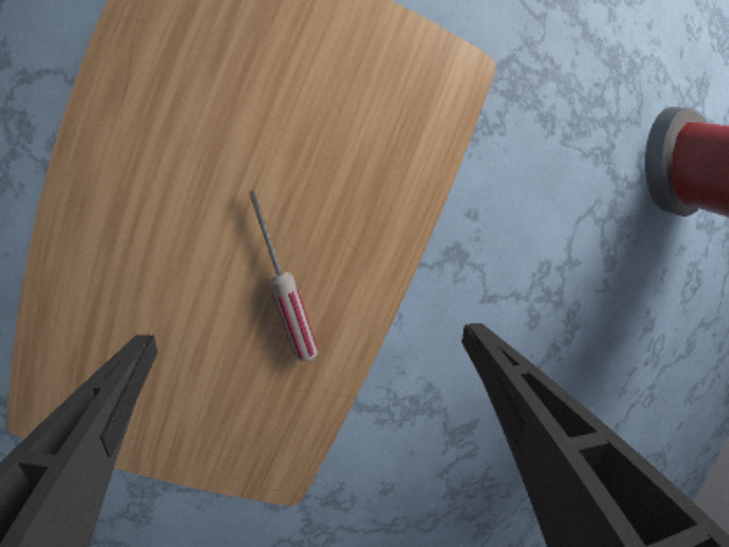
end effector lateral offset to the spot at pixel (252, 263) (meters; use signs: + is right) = -0.029
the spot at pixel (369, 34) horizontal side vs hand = right
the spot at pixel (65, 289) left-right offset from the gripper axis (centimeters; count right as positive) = -13.5
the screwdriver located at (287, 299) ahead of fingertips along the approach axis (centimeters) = 11.0
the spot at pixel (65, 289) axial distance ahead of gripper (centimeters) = 10.3
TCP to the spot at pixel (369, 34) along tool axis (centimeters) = 14.8
